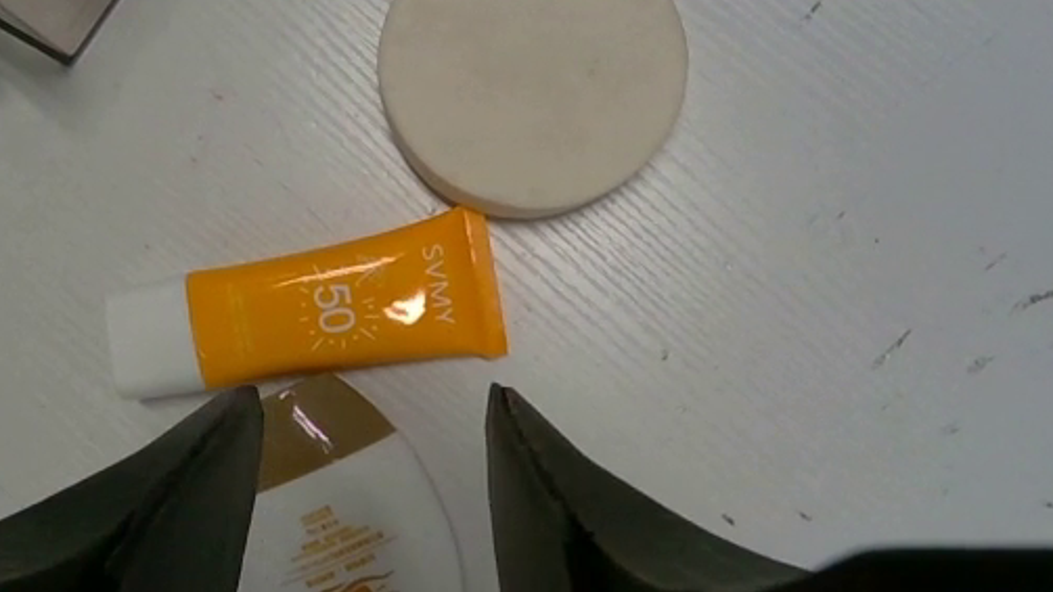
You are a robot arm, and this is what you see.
I want a half-size crop that includes the white cap at column 151, row 350. Which half do I discard, right or left?

Right.

To have a horizontal scan of the image reach the white cap at column 151, row 350 before the orange sunscreen tube, should it begin at the left or right edge?

Left.

